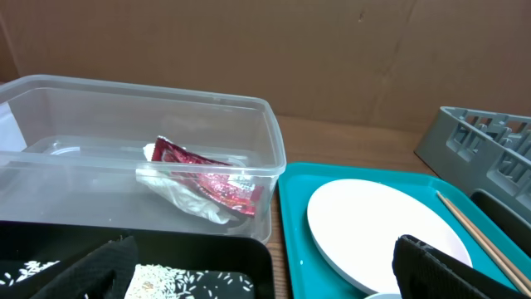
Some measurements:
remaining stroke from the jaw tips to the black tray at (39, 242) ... 10.4 cm
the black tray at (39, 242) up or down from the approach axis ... down
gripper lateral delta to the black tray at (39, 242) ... left by 20.0 cm
